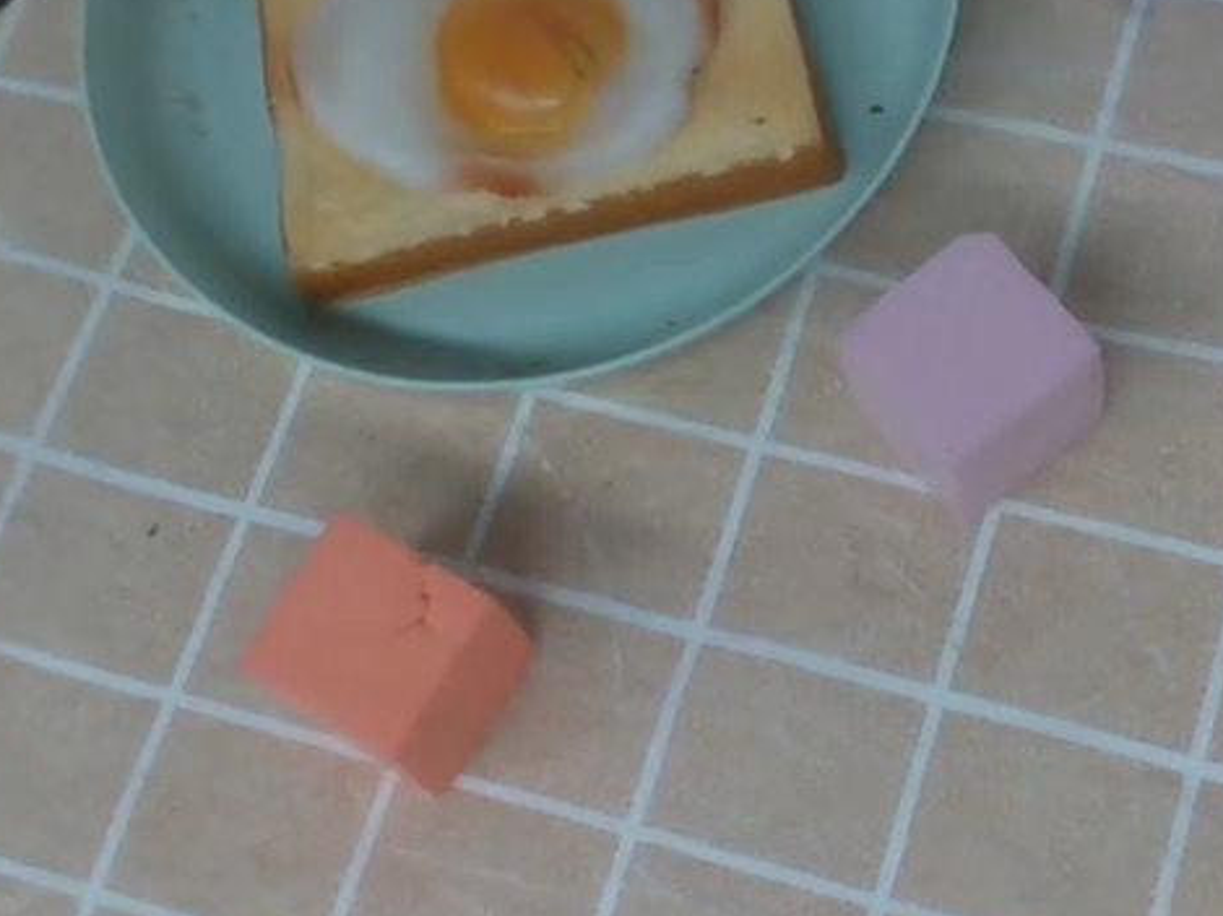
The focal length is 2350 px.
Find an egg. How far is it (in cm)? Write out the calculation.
Position in the image: (516, 22)
Edge pixels: (300, 92), (713, 8)
Size in the image = sqrt((713 - 300)^2 + (92 - 8)^2) = 421 px
Real size ≈ 8.7 cm
Distance from the camera = focal length * real size / size in the image = 2350 * 8.7 / 421 = 48.6 cm
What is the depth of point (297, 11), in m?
0.50
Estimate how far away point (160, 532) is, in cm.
47.7
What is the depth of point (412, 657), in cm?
42.2
